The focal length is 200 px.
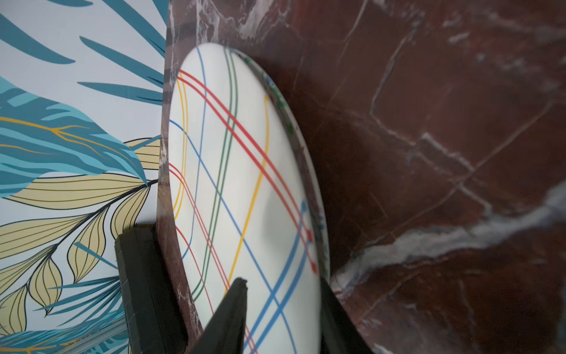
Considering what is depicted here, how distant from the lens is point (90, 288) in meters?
0.54

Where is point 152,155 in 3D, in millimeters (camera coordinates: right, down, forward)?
(-251, -34, 399)

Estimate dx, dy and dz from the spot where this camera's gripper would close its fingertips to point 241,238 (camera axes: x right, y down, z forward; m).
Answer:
(-0.027, -0.006, 0.051)

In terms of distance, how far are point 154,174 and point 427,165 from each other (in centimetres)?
47.7

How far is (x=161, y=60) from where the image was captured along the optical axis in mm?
305

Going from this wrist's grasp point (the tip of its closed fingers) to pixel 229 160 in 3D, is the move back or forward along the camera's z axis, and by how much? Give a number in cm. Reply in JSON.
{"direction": "forward", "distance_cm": 5.1}

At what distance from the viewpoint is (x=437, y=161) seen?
2.75 inches

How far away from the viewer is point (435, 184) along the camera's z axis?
71 millimetres

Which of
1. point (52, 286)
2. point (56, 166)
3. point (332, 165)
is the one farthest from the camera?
point (52, 286)

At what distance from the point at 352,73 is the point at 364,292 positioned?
96 mm

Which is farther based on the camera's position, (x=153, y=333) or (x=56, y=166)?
(x=153, y=333)

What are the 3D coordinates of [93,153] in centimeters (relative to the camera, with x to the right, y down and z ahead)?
(-31.2, -3.2, 33.6)

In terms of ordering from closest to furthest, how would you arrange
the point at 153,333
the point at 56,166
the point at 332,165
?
the point at 332,165 → the point at 56,166 → the point at 153,333

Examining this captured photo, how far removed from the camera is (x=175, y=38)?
0.781ft

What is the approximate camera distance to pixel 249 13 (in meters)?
0.13

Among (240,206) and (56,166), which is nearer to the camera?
(240,206)

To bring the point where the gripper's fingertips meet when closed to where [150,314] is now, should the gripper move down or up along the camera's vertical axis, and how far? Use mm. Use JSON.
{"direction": "down", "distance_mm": 191}

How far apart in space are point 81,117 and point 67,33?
0.345 ft

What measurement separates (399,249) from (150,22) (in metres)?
0.37

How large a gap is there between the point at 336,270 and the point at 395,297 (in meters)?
0.03

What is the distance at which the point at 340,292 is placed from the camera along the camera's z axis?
106 millimetres

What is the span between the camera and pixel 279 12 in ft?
0.37

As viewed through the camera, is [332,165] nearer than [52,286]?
Yes

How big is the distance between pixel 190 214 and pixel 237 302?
0.18m

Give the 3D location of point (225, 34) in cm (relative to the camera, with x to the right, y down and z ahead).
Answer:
(-4.2, -10.3, 15.8)

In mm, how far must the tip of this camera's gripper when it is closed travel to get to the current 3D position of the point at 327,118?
80

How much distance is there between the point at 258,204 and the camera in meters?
0.13
